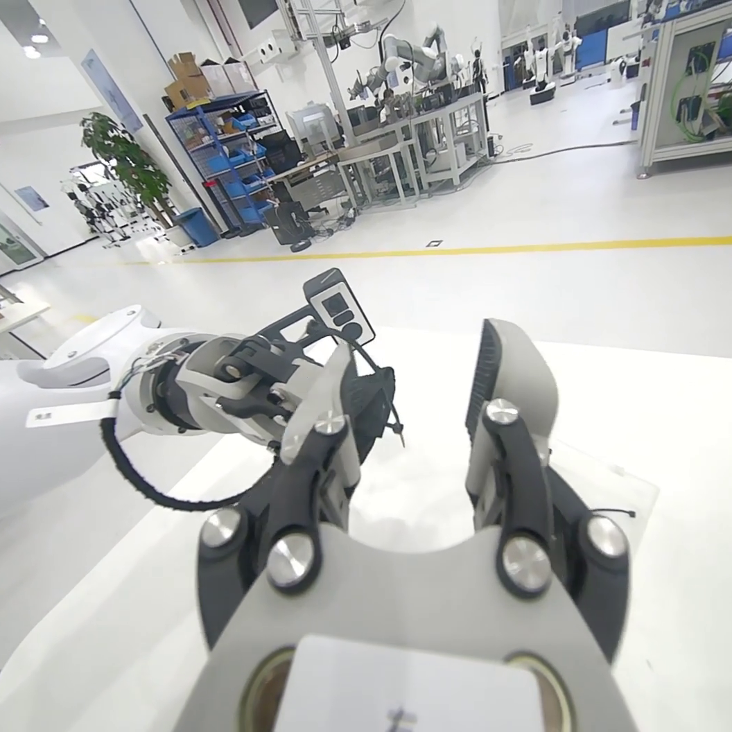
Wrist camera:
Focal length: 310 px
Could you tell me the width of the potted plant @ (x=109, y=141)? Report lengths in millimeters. 516 mm
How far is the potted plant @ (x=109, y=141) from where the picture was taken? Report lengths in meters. 3.897 m
